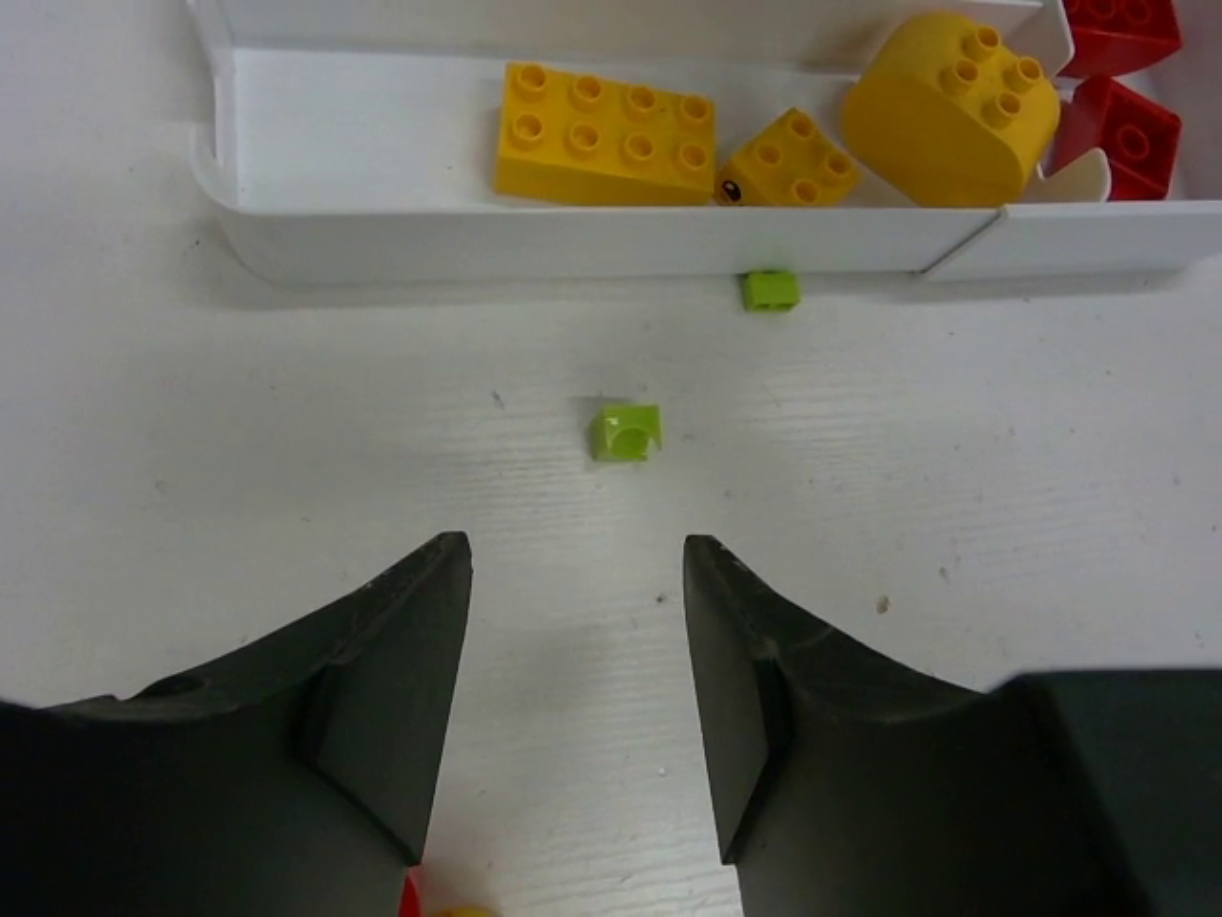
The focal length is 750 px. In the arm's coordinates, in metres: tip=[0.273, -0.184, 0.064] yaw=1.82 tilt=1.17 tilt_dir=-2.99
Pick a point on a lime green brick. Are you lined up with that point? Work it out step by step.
Lime green brick: pixel (625, 428)
Going straight down, the gripper lands at: (547, 584)
Error right in the image ≈ 0.017 m
Error up in the image ≈ 0.040 m
Image right, in the arm's axes = (cos(yaw), sin(yaw)) = (cos(1.82), sin(1.82)) = (-0.247, 0.969)
Image up, in the arm's axes = (-sin(yaw), cos(yaw)) = (-0.969, -0.247)
Move = error right · image right + error up · image up = 0.017 · (-0.247, 0.969) + 0.040 · (-0.969, -0.247) = (-0.043, 0.007) m
Target = tip + move = (0.273, -0.184) + (-0.043, 0.007) = (0.230, -0.177) m
Length of the move = √((-0.043)² + 0.007²) = 0.044 m
Lined up (within 0.02 m)? 0.044 ≥ 0.02, so no
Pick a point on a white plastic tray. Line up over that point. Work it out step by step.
White plastic tray: pixel (346, 153)
Going straight down, the gripper lands at: (547, 584)
Error right in the image ≈ -0.063 m
Error up in the image ≈ 0.122 m
Image right, in the arm's axes = (cos(yaw), sin(yaw)) = (cos(1.82), sin(1.82)) = (-0.247, 0.969)
Image up, in the arm's axes = (-sin(yaw), cos(yaw)) = (-0.969, -0.247)
Move = error right · image right + error up · image up = -0.063 · (-0.247, 0.969) + 0.122 · (-0.969, -0.247) = (-0.103, -0.091) m
Target = tip + move = (0.273, -0.184) + (-0.103, -0.091) = (0.170, -0.275) m
Length of the move = √((-0.103)² + (-0.091)²) = 0.137 m
Lined up before moving (within 0.02 m)? 0.137 ≥ 0.02, so no
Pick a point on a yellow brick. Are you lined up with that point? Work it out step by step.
Yellow brick: pixel (587, 138)
Going straight down, the gripper lands at: (547, 584)
Error right in the image ≈ 0.005 m
Error up in the image ≈ 0.124 m
Image right, in the arm's axes = (cos(yaw), sin(yaw)) = (cos(1.82), sin(1.82)) = (-0.247, 0.969)
Image up, in the arm's axes = (-sin(yaw), cos(yaw)) = (-0.969, -0.247)
Move = error right · image right + error up · image up = 0.005 · (-0.247, 0.969) + 0.124 · (-0.969, -0.247) = (-0.121, -0.026) m
Target = tip + move = (0.273, -0.184) + (-0.121, -0.026) = (0.152, -0.210) m
Length of the move = √((-0.121)² + (-0.026)²) = 0.124 m
Lined up (within 0.02 m)? 0.124 ≥ 0.02, so no
